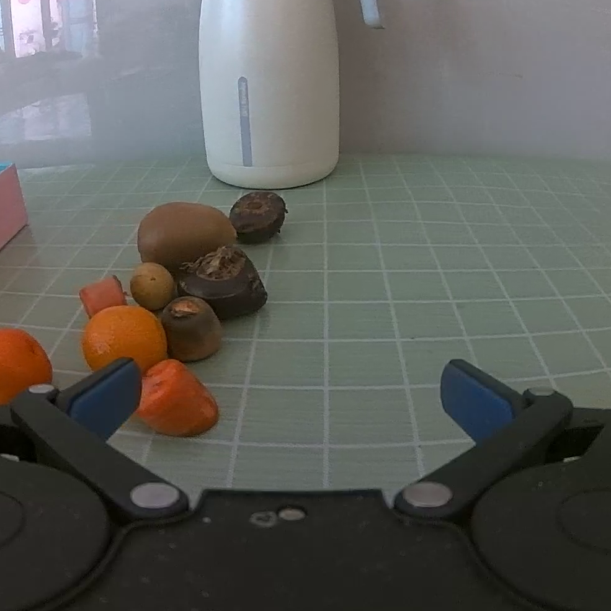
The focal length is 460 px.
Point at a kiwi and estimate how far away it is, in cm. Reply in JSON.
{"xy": [177, 234], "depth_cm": 26.1}
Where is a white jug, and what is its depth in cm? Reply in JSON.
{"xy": [267, 13], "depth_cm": 33.8}
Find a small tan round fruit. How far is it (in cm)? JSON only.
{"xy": [153, 287], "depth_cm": 24.2}
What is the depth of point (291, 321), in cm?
24.6
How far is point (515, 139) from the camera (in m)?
0.48
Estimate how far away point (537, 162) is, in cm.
47.2
